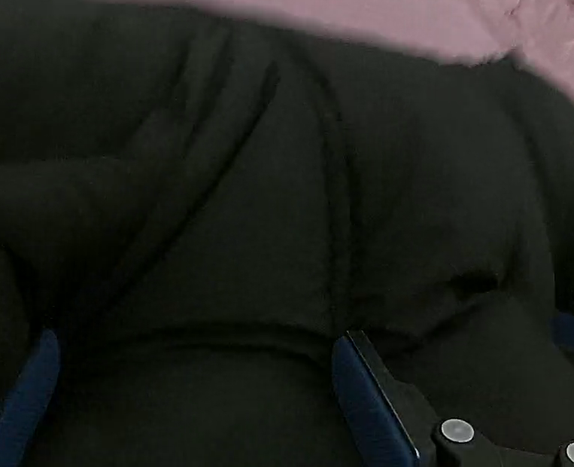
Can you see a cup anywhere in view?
No, I don't see a cup.
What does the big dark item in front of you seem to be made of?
Soft fabric
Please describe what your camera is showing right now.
A large piece of wrinkled black fabric with a seam fills most of the view, with a pink surface behind it and blue gripper fingers at the lower edges.
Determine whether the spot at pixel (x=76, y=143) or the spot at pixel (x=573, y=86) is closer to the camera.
spot at pixel (x=76, y=143)
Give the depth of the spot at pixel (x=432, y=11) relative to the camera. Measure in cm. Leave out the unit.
48
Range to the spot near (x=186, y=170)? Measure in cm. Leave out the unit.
12
